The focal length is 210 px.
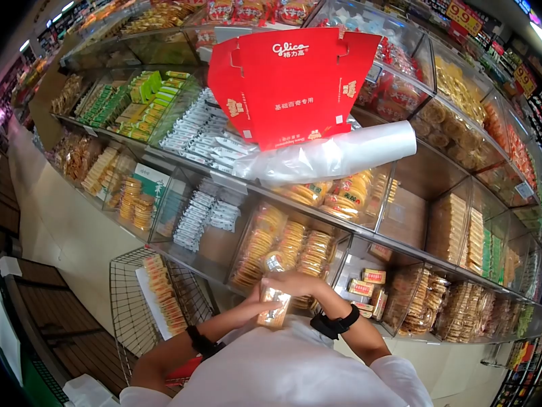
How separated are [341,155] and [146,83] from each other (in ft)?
2.201

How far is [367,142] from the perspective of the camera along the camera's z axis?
38.7 centimetres

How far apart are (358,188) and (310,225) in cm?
23.5

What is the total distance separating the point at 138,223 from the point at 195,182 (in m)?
0.283

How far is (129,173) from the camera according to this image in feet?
2.618

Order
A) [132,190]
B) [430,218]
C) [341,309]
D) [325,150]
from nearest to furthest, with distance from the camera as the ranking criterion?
[341,309] < [325,150] < [430,218] < [132,190]

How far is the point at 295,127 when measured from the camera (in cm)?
41.3

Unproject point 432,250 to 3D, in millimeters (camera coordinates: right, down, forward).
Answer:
(537, 155, 528)

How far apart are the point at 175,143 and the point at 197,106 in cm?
15.2

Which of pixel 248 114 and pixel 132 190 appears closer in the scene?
pixel 248 114

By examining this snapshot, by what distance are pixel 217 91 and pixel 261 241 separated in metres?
0.461

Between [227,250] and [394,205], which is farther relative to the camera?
[227,250]

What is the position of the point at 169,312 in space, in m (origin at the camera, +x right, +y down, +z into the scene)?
(-0.450, 0.469, 0.740)

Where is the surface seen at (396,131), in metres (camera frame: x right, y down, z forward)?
(0.261, -0.154, 0.362)

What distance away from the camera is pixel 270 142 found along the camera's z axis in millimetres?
436

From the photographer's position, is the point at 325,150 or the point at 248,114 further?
the point at 325,150

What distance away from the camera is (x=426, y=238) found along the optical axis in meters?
0.578

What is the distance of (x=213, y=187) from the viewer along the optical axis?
82.7cm

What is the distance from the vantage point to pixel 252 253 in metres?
0.642

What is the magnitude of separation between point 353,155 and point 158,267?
875 millimetres

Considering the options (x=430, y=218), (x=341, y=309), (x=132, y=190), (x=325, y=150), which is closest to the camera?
(x=341, y=309)

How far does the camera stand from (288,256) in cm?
62.7

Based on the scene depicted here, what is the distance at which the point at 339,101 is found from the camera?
1.215 ft
